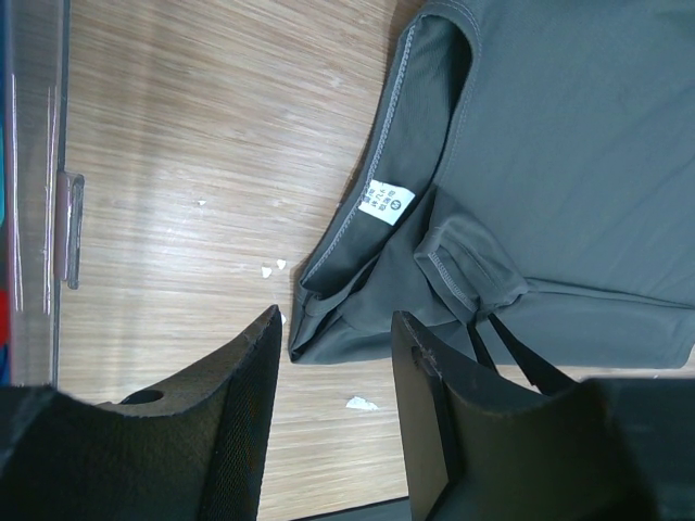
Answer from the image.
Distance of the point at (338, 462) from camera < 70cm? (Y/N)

Y

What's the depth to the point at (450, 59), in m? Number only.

0.244

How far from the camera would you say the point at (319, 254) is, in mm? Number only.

273

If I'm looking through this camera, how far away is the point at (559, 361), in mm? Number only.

465

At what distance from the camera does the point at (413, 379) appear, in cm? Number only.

10.1

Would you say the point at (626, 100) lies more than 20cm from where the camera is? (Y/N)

Y

